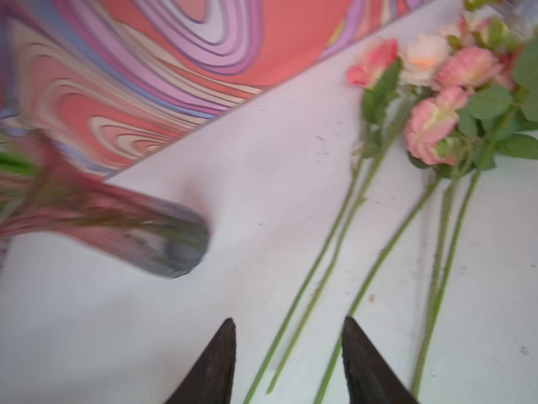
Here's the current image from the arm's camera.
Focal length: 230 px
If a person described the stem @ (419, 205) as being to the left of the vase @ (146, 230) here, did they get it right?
no
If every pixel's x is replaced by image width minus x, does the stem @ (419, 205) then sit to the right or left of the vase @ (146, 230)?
left
